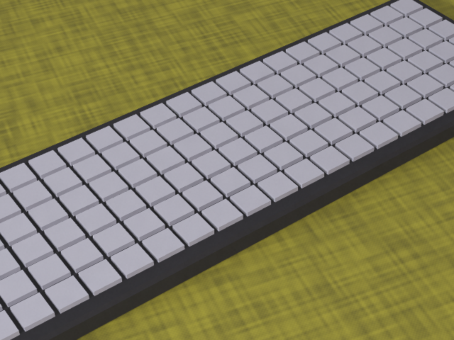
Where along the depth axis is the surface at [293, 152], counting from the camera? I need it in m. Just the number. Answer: 0.535
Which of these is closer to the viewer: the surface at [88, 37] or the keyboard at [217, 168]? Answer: keyboard at [217, 168]
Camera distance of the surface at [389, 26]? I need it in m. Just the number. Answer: 0.639
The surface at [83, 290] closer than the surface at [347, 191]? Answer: yes
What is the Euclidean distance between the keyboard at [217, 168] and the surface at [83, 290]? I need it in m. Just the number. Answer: 0.112
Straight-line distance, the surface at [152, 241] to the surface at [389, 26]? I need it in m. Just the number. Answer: 0.257
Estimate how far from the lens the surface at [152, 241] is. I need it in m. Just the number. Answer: 0.483
